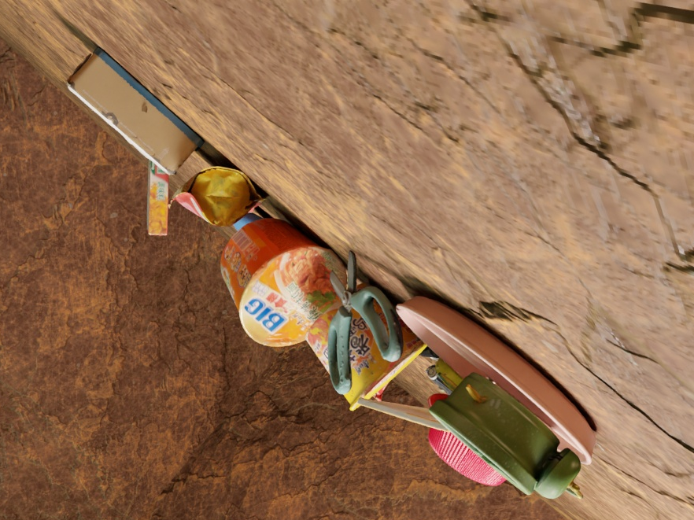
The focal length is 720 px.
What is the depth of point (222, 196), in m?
0.942
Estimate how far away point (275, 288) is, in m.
0.893
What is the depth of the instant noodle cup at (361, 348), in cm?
90.3
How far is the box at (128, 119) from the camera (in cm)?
90.9
